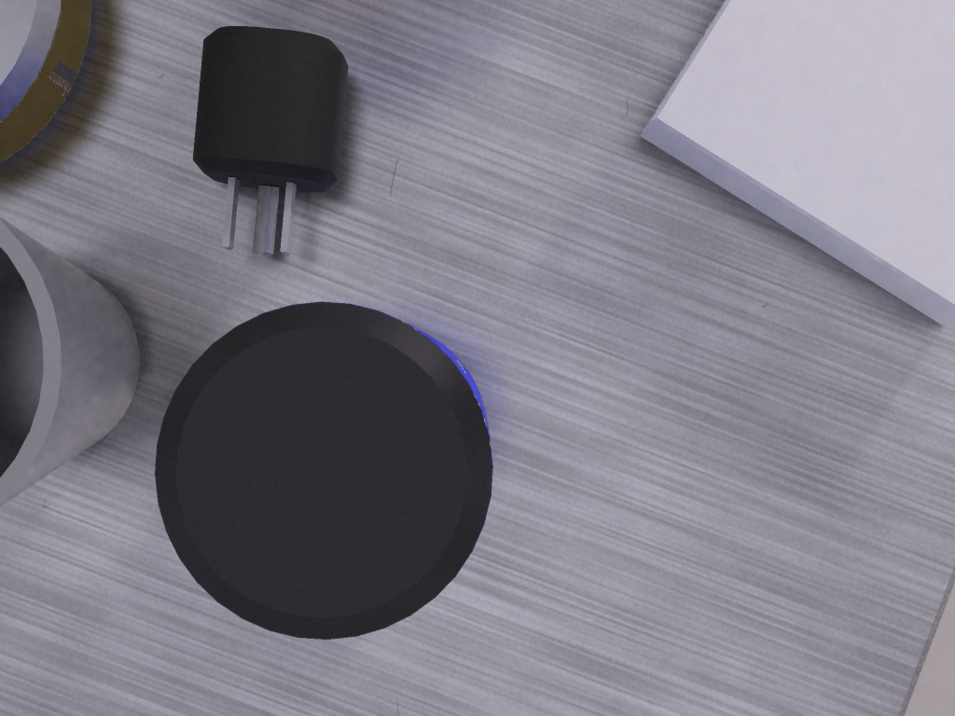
I'd like to know the distance between the can near (325, 470) and the charger near (269, 121).
A: 8.3 centimeters B: 5.8 centimeters C: 11.9 centimeters D: 4.1 centimeters

C

How far should the jaws open to grab the can near (325, 470)?
A: 5.3 centimeters B: 2.5 centimeters

A

Which lies at a shorter distance from the camera: the charger or the can near (325, 470)?
A: the charger B: the can

B

